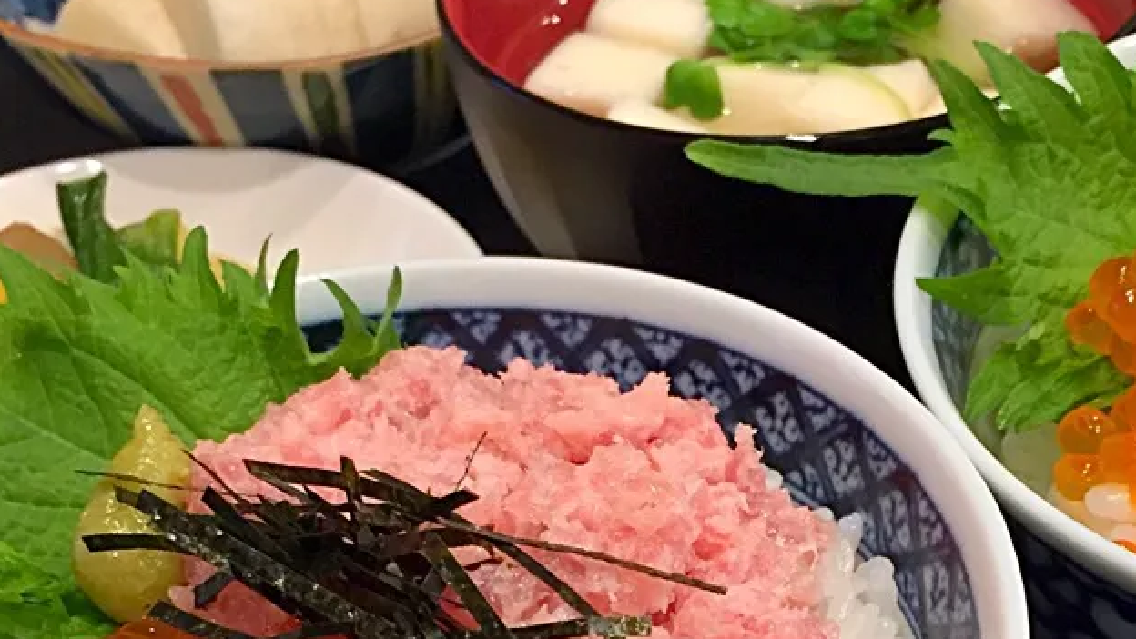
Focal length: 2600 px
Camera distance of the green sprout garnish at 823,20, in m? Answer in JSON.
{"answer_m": 0.436}
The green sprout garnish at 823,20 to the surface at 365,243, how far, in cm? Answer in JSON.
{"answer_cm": 8.5}
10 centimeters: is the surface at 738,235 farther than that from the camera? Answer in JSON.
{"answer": true}
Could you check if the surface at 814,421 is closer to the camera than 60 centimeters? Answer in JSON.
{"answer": true}
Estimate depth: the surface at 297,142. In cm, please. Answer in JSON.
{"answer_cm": 44.6}
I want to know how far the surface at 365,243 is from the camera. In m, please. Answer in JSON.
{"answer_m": 0.430}
